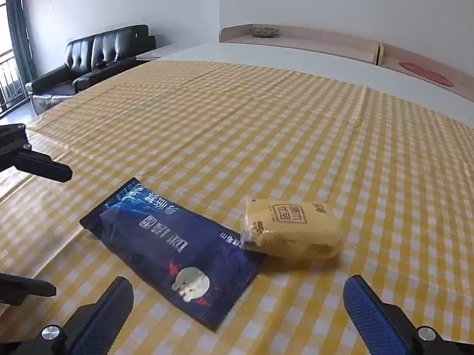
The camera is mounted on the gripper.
Q1. In which direction, rightward or leftward from the camera, would a sideways sweep of the packet at (291, 229) bring it into contact with the wrapper?
A1. leftward

Q2. If I tell someone standing where the camera is to look right of the packet at (291, 229) to find the wrapper, is that correct advice?
A2. no

